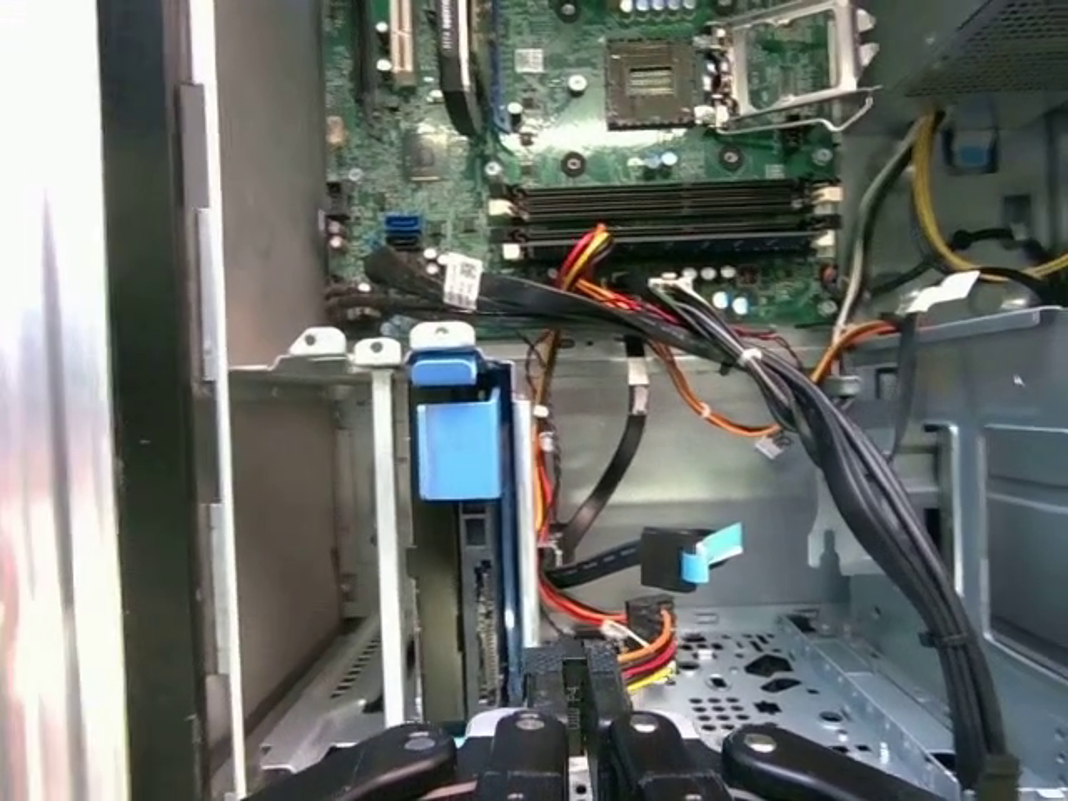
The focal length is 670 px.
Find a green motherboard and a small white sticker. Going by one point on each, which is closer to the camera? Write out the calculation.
Green motherboard: at (591, 82), depth ≈ 31.5 cm
Small white sticker: at (461, 284), depth ≈ 24.6 cm
Compare the depths: 24.6 < 31.5
Closer to the camera: small white sticker
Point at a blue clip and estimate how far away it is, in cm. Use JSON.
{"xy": [721, 546], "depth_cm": 16.5}
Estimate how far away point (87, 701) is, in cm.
34.7
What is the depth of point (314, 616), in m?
0.283
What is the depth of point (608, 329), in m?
0.254
